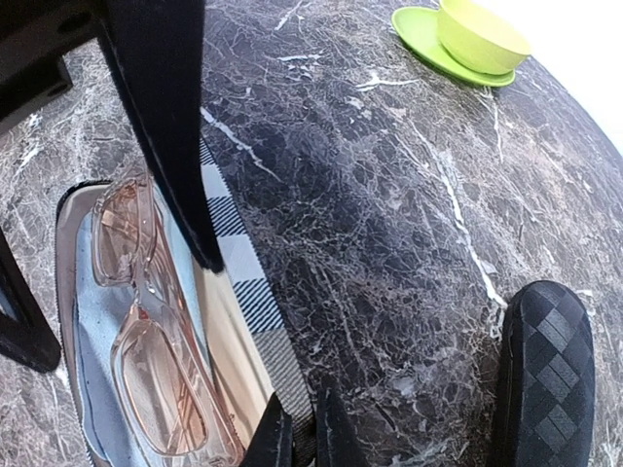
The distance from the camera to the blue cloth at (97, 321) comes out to 12.0 cm.
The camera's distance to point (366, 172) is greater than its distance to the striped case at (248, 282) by 11.8 cm.
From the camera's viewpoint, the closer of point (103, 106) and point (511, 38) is point (103, 106).
